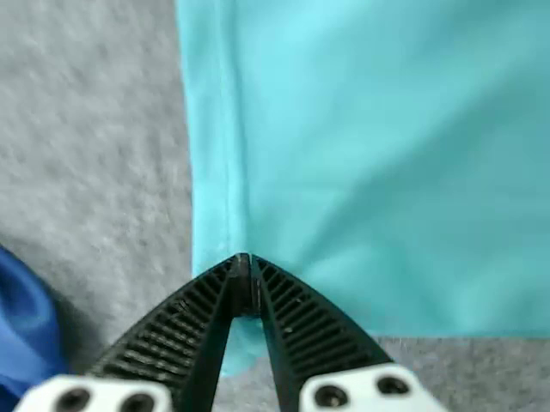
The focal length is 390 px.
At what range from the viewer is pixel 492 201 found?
0.12 meters

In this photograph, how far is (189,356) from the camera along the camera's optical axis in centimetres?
8.5

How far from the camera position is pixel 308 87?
0.424 ft

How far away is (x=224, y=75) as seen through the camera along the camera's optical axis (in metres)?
0.13

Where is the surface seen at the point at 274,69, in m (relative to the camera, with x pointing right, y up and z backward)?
(0.003, 0.044, -0.131)

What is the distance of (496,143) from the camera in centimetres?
12.3

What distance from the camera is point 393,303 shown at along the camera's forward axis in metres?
0.13

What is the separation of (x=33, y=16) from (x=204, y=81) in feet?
0.24

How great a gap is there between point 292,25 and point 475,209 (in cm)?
8.4

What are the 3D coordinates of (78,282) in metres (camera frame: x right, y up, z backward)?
(-0.077, -0.034, -0.163)

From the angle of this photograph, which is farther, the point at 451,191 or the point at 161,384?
the point at 451,191

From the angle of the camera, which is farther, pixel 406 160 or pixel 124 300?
pixel 124 300

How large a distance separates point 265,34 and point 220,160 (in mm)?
45

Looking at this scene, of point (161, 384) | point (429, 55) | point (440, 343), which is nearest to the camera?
point (161, 384)

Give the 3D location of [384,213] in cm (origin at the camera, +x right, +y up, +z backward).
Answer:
(4.0, -0.4, -13.0)

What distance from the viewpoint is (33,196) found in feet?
0.52

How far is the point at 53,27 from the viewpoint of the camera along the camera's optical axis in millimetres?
149

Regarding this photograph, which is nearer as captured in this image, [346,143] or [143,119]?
[346,143]

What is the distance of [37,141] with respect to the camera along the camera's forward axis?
0.512 ft

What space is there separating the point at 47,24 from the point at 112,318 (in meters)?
0.12

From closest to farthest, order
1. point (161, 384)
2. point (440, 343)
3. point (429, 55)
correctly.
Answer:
point (161, 384), point (429, 55), point (440, 343)

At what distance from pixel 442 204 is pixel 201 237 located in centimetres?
8.5

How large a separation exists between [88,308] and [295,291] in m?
0.10
